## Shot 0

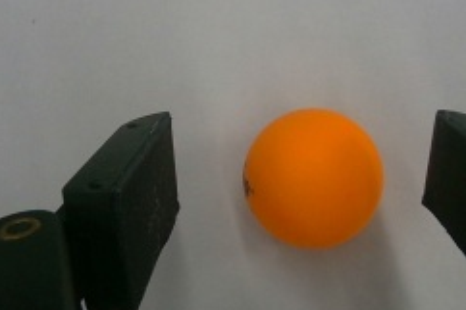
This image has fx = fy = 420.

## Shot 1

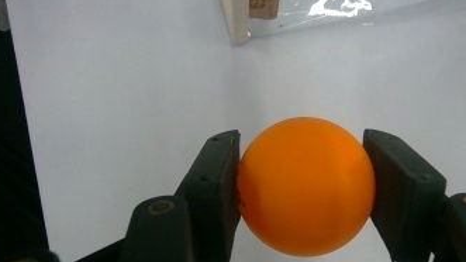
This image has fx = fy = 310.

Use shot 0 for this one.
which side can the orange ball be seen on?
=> right
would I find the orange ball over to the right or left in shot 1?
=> right
